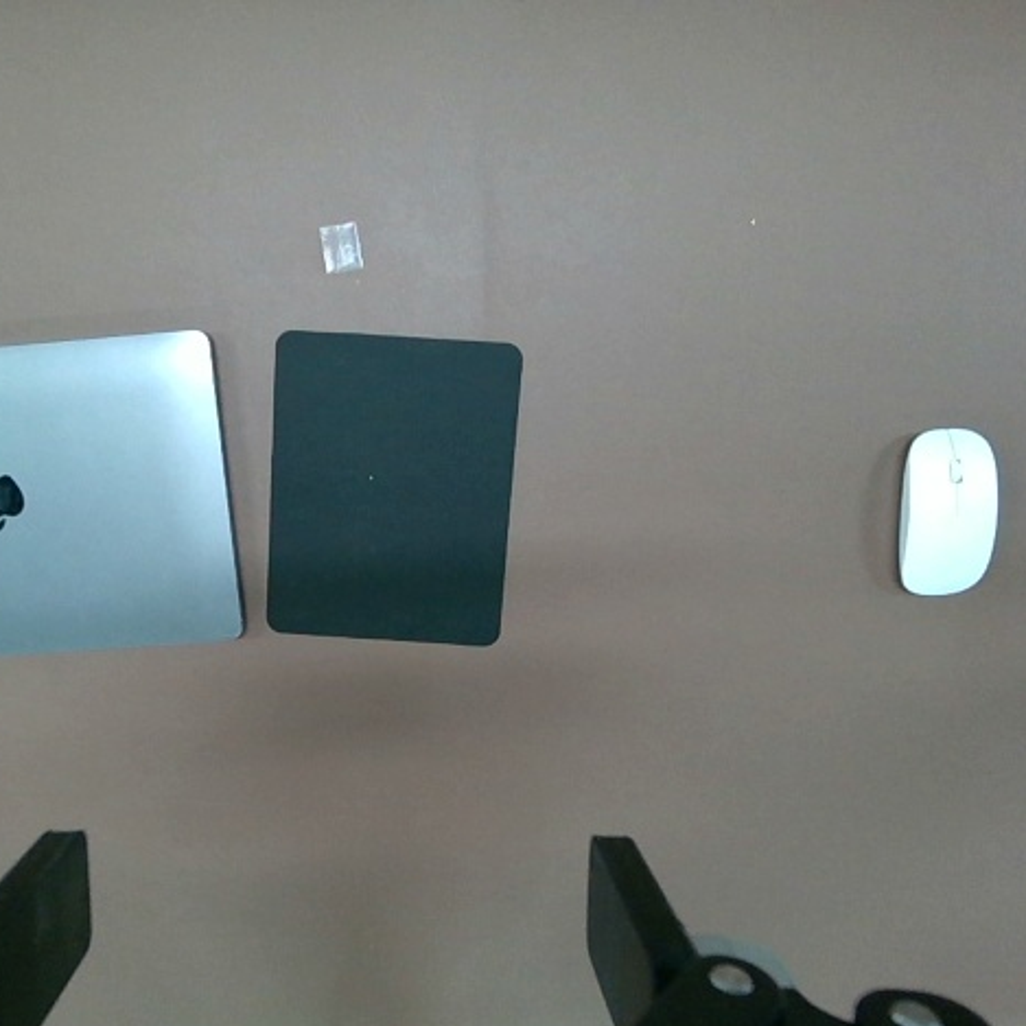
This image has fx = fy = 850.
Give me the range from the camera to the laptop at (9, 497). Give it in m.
0.576
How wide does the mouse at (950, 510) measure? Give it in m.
0.064
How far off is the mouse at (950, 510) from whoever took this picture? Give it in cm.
55.1
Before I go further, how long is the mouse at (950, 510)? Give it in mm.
111
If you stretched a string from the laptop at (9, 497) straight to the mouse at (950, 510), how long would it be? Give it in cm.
62.7
